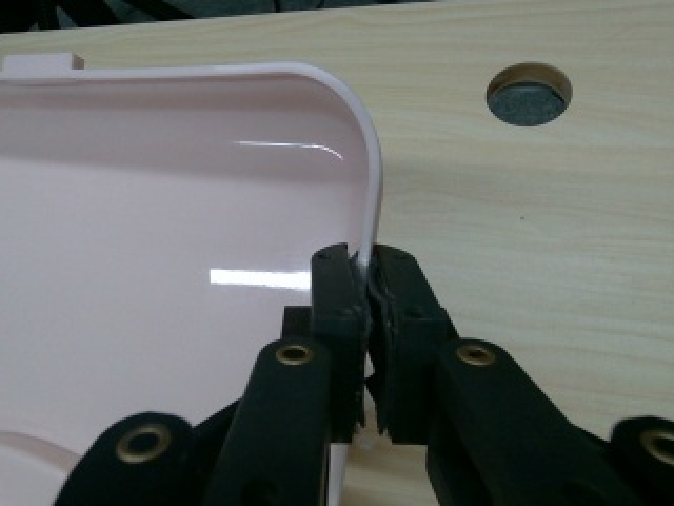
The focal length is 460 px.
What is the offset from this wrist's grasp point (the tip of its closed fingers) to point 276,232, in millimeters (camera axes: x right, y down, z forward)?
(-26, -13, 49)

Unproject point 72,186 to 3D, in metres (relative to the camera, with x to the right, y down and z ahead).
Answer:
(-0.112, -0.028, 0.189)

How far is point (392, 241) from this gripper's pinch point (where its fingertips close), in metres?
0.17

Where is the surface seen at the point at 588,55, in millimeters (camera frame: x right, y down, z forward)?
(155, -121, 286)

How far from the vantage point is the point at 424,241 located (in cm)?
26.9

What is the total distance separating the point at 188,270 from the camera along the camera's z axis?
6.66 inches

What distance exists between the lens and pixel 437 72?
1.020 ft

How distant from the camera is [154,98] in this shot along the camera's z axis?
0.540 ft

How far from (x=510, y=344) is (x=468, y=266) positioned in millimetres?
47

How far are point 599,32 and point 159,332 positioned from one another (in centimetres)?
30.9

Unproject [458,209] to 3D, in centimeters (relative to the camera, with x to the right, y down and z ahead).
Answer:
(7.1, -2.5, 27.1)

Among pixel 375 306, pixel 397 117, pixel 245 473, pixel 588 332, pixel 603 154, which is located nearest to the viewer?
pixel 245 473

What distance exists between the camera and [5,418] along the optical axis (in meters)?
0.18

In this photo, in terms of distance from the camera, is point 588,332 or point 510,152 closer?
point 588,332

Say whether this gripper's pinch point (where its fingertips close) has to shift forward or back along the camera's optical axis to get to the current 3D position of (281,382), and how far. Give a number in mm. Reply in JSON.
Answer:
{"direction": "back", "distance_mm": 48}

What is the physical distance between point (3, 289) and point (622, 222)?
11.73 inches

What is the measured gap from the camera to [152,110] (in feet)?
0.56

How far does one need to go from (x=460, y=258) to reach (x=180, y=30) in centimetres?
31.9

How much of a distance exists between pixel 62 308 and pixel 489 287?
0.674 feet

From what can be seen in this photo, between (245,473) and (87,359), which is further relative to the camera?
(87,359)

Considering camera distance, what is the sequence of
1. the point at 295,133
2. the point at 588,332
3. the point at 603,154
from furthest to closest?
the point at 603,154, the point at 588,332, the point at 295,133

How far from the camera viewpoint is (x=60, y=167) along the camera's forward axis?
7.54 inches

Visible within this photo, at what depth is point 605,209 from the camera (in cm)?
25.0

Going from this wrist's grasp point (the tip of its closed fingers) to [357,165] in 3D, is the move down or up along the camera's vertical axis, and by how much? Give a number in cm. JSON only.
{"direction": "up", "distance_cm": 3.5}

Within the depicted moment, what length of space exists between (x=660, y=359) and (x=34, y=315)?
278mm

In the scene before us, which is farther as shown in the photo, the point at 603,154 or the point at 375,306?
the point at 603,154

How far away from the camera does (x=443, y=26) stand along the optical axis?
324 mm
